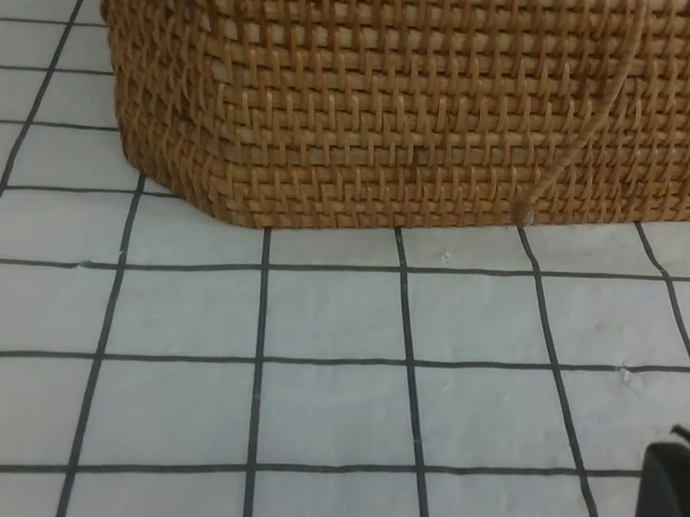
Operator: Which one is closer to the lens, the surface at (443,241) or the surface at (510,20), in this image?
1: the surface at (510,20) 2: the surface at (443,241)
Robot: 1
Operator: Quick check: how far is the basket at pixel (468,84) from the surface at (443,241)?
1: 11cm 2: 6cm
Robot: 2
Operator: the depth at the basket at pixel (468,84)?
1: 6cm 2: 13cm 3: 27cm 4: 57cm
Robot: 3
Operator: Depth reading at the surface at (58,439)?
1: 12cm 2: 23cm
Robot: 2
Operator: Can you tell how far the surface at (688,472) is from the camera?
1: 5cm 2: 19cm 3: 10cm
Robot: 3
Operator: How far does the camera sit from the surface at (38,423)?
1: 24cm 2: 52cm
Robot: 1
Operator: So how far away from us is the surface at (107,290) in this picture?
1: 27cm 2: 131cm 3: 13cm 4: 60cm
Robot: 1
